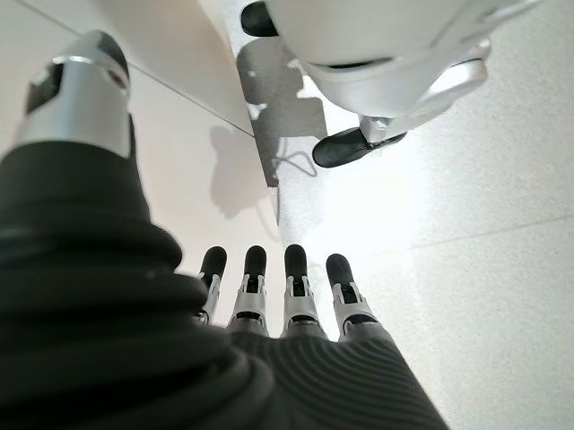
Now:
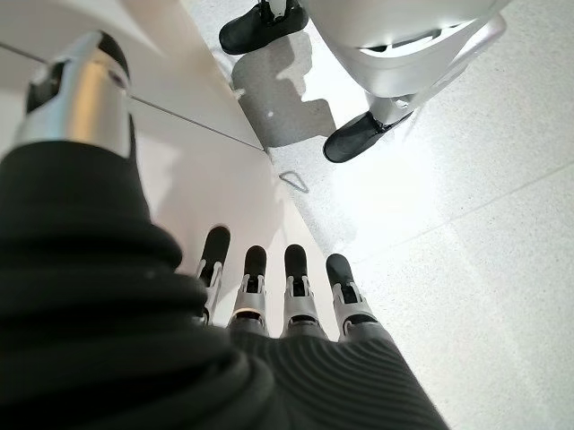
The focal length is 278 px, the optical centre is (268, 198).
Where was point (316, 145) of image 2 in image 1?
[306, 145]
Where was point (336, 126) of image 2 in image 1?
[328, 132]
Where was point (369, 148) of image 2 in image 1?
[355, 160]
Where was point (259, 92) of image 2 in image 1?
[266, 78]
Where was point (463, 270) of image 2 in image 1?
[410, 296]
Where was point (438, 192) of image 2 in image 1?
[407, 218]
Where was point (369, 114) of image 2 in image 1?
[360, 128]
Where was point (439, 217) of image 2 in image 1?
[402, 242]
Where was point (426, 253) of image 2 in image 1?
[381, 273]
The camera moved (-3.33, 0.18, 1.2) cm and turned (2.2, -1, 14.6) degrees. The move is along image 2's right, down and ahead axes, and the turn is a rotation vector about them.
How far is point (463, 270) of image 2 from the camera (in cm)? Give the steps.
In image 1: (410, 296)
Lens distortion: too large to triangulate
Depth ≈ 54.0 cm
